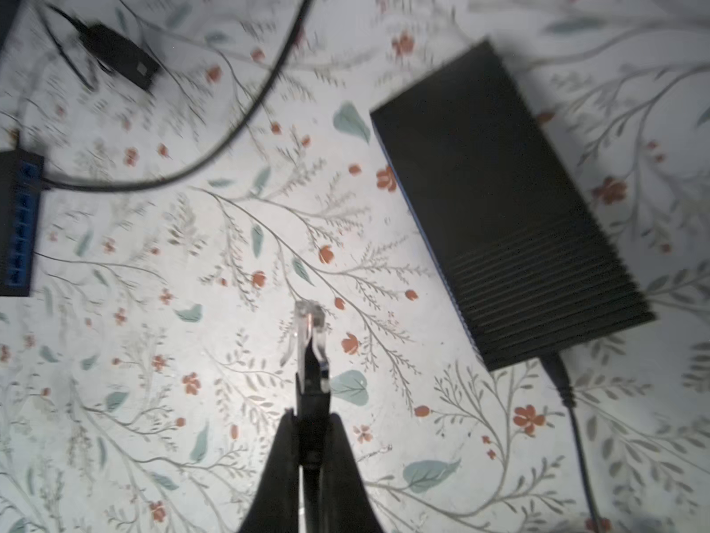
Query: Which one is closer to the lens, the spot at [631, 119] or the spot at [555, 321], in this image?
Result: the spot at [555, 321]
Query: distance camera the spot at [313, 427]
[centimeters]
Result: about 8.1 cm
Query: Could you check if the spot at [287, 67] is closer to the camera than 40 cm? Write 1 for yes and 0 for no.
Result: 1
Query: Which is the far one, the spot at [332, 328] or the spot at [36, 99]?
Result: the spot at [36, 99]
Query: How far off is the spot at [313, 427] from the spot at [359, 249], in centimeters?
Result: about 12.4 cm
